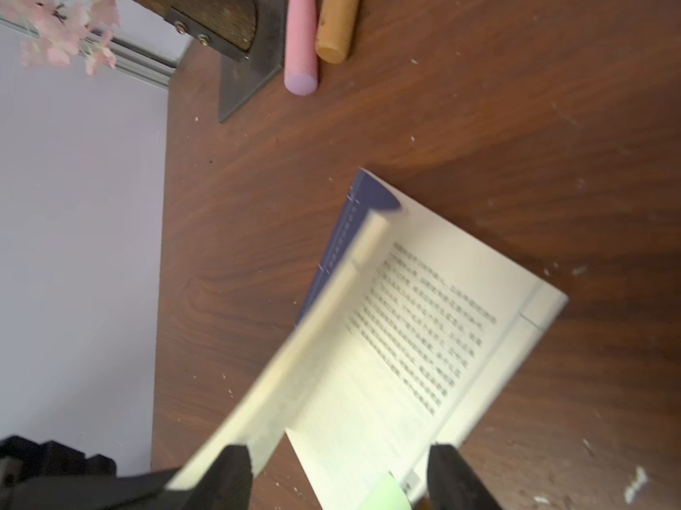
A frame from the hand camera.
Guess how far point (631, 5) is from the lens.
approx. 13.4cm
From this vantage point, how far off is point (367, 12)?
approx. 23.8cm
Give me the range from the camera to point (243, 435).
approx. 15.8cm
whether point (598, 245) is farther from the viewer than point (248, 92)
True or false?
false
